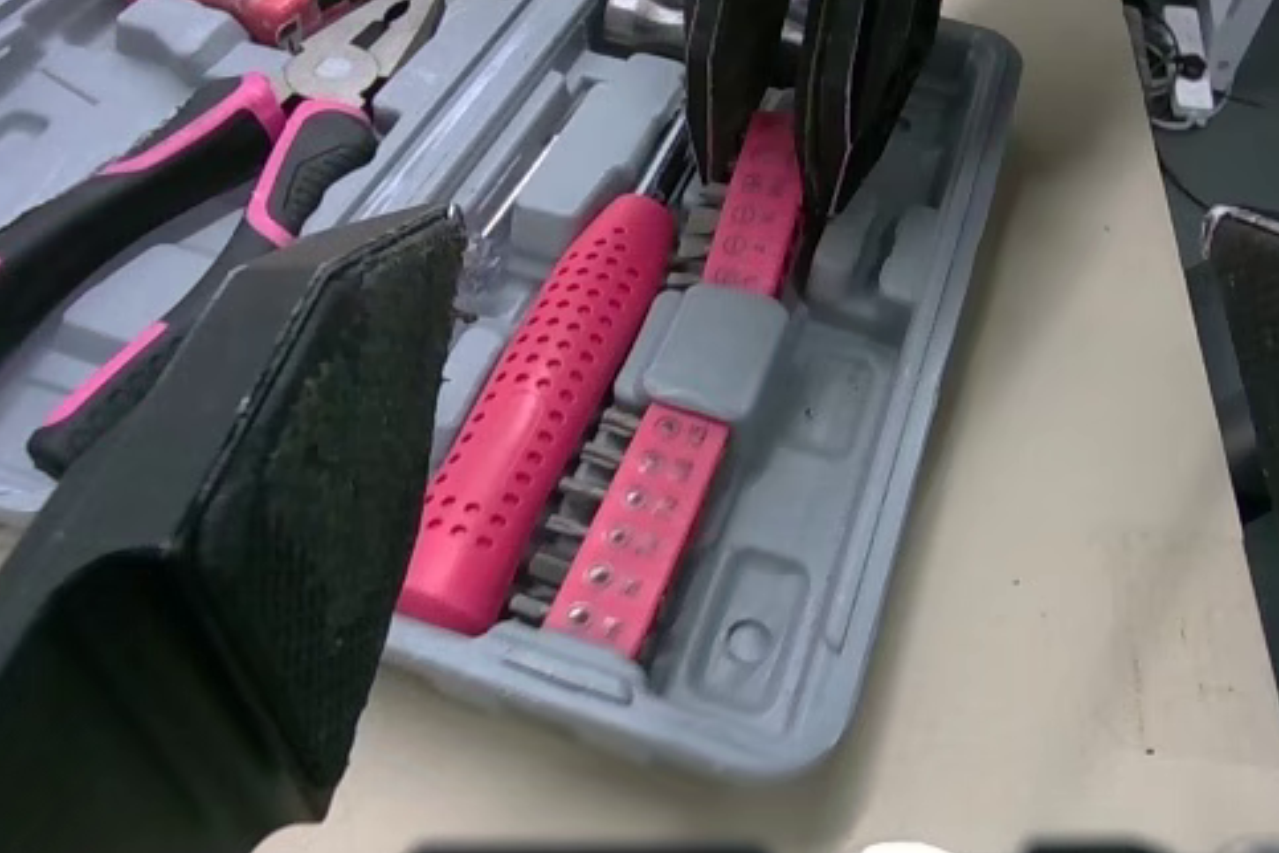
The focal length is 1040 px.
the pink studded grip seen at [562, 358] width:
2 cm
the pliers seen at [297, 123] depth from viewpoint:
23 cm
